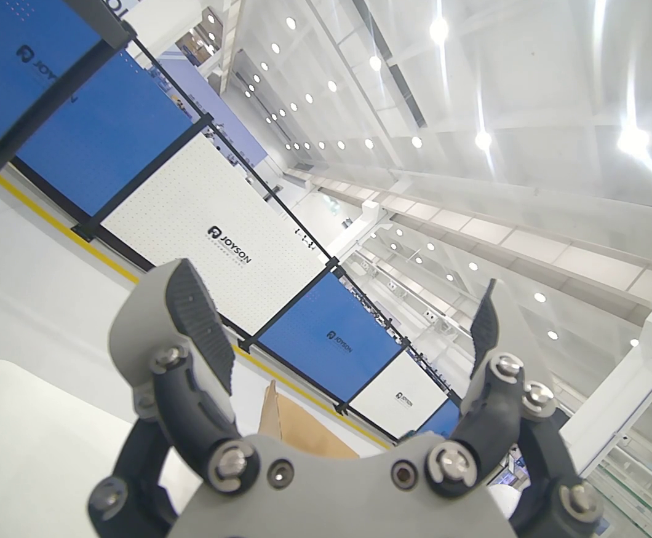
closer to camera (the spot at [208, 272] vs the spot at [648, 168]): the spot at [208, 272]
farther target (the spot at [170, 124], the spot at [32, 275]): the spot at [170, 124]
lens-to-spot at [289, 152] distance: 13.9 m
